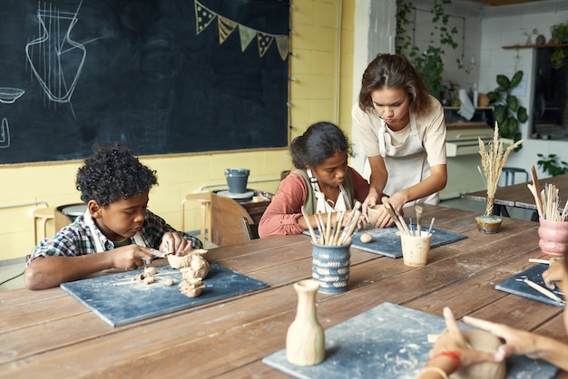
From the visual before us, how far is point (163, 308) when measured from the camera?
1.42 meters

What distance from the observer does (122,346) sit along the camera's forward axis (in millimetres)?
1223

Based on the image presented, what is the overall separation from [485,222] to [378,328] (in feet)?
4.15

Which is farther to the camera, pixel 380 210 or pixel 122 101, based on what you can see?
pixel 122 101

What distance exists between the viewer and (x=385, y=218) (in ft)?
7.95

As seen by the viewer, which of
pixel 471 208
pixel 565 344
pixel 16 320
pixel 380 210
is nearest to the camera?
pixel 565 344

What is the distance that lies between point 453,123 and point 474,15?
194 centimetres

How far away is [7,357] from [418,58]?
673 cm

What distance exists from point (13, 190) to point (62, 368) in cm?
344

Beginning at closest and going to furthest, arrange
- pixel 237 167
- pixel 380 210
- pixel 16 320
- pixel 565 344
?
pixel 565 344 → pixel 16 320 → pixel 380 210 → pixel 237 167

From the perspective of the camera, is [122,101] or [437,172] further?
[122,101]

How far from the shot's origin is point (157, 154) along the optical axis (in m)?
4.86

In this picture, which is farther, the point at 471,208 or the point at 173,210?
the point at 471,208

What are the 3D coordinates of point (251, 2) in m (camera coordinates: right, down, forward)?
(-0.30, -1.75, 5.26)

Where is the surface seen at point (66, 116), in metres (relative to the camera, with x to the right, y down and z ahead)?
(-1.68, -0.56, 4.34)

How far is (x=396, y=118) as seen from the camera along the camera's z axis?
2.76 m

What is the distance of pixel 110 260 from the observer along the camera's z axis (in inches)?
69.1

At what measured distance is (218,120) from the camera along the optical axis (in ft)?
17.0

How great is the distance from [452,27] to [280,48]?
11.1 feet

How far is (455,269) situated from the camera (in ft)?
6.15

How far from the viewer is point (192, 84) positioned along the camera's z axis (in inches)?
197

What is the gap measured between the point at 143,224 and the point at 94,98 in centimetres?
265

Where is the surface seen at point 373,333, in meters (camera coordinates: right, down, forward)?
(0.20, 0.33, 1.29)
